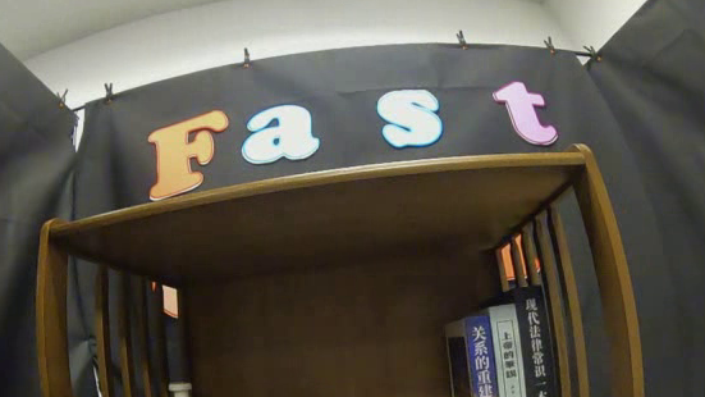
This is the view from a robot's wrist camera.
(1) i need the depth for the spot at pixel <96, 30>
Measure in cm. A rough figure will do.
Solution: ~240 centimetres.
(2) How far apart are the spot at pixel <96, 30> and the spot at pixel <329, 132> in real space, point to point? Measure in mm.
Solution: ~2392 millimetres.
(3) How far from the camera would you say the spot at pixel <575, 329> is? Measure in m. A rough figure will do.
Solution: ~0.40 metres.
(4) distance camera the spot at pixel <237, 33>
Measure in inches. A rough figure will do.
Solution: ~86 inches.
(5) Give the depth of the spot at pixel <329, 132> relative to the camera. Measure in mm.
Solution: ~1354 millimetres.
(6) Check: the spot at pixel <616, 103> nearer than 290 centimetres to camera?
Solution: Yes.
